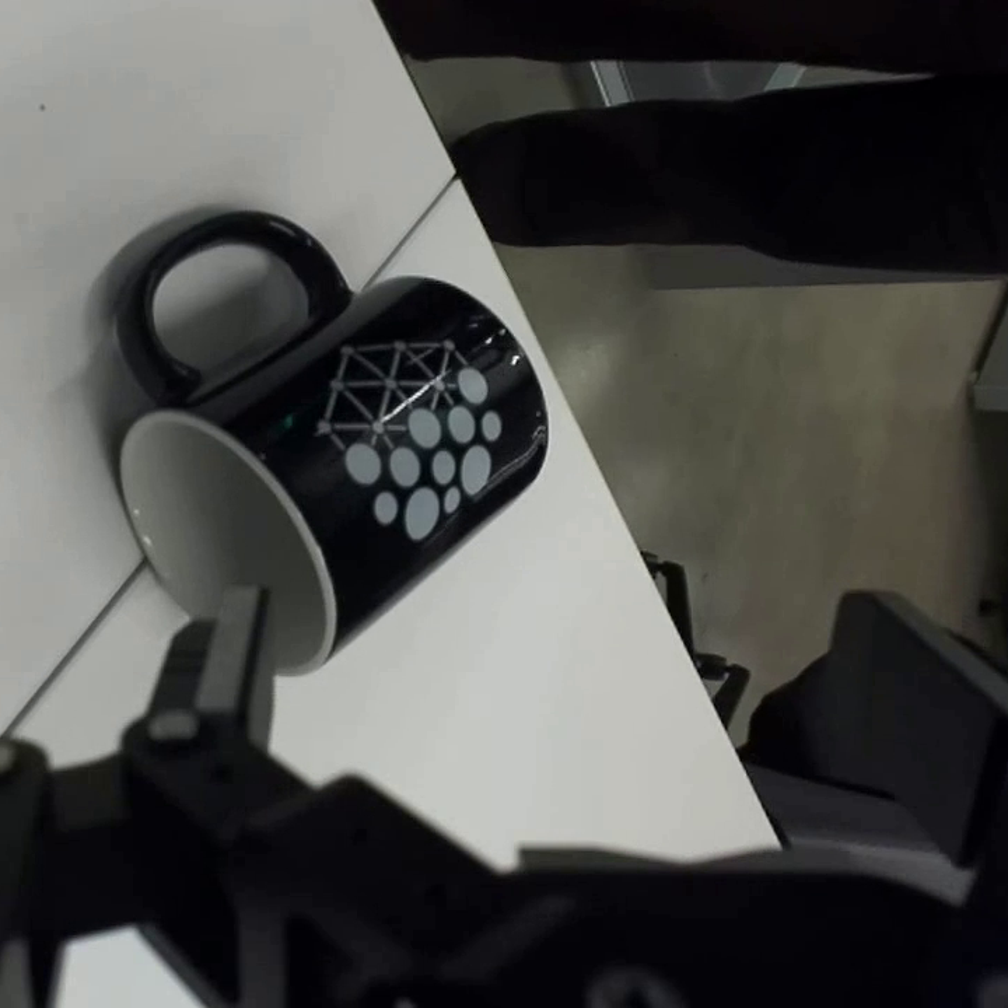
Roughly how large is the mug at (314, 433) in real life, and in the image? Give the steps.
Physical span ≈ 11.5 cm
Edge pixels: (158, 249), (430, 569)
Apparent span = √((430 − 158)² + (569 − 249)²) = 420 px
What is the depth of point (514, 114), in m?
1.538
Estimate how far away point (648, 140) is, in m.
1.189
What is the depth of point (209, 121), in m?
0.305
